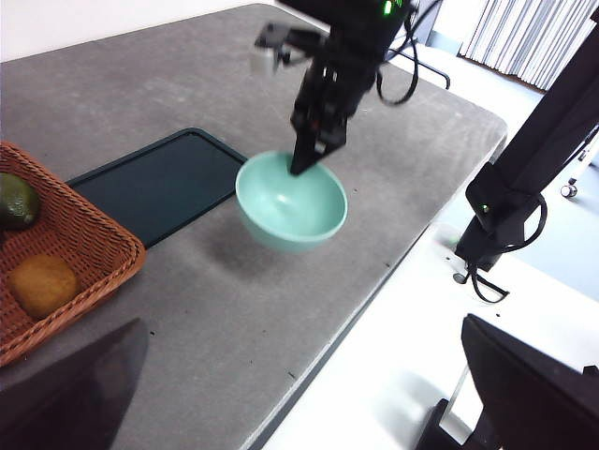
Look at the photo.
Out of the spot at pixel (133,292) and the spot at pixel (485,384), the one further from the camera is the spot at pixel (133,292).
The camera sees the spot at pixel (4,162) at a depth of 53.9 cm.
Subtracting the depth of the orange-brown fruit seen at (43,285) from that of the green fruit seen at (16,201) gives 6.5 cm.
Between the spot at pixel (76,329) and the spot at pixel (134,187), the one more in the foreground is the spot at pixel (76,329).
The distance between the lens and the spot at pixel (199,284) is 52.1 cm.
